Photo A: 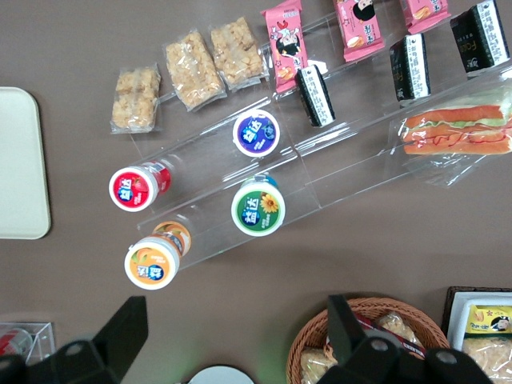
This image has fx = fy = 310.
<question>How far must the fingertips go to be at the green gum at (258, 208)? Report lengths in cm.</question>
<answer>16.0 cm</answer>
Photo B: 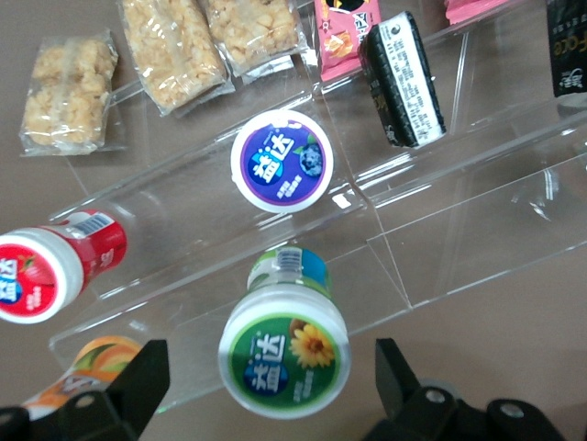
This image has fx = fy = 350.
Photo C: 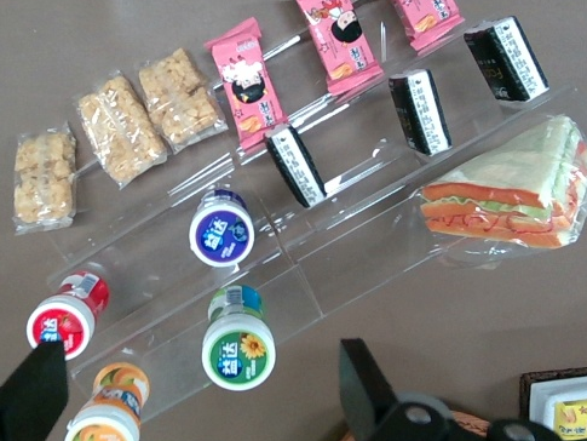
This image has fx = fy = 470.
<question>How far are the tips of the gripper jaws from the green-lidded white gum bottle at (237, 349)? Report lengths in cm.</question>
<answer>20.0 cm</answer>
